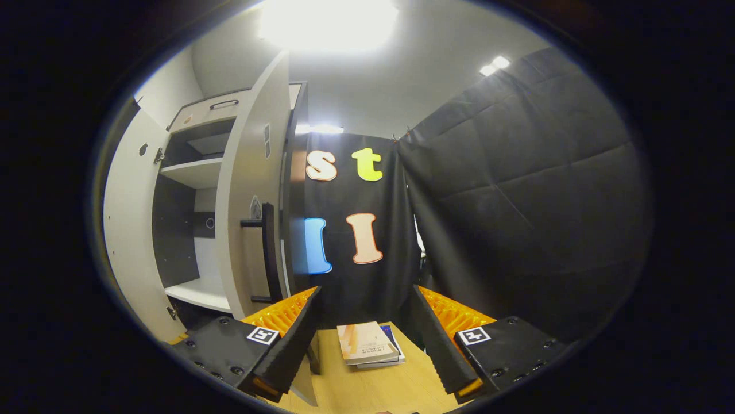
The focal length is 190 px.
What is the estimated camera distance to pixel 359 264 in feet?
2.954

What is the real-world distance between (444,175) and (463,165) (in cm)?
12.0

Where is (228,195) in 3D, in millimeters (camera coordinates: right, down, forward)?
(-134, -16, 138)

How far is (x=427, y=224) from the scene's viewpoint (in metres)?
0.930

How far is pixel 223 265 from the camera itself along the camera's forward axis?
0.125 meters

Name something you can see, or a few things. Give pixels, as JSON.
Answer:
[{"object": "tabletop", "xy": [373, 391]}]

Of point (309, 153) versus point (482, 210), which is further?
point (309, 153)

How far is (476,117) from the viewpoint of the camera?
622 mm

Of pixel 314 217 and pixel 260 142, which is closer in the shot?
pixel 260 142

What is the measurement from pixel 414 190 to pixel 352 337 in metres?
0.906

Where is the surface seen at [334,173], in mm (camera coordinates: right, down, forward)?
(-186, -237, 991)

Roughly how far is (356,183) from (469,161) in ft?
2.033

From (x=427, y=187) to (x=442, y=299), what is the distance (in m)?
0.873

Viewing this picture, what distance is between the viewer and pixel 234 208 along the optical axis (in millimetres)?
151

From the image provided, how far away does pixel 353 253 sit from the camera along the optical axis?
903 millimetres

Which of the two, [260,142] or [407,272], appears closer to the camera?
[260,142]

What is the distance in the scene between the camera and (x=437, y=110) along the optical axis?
2.812 ft

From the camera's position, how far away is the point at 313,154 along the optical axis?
0.968m
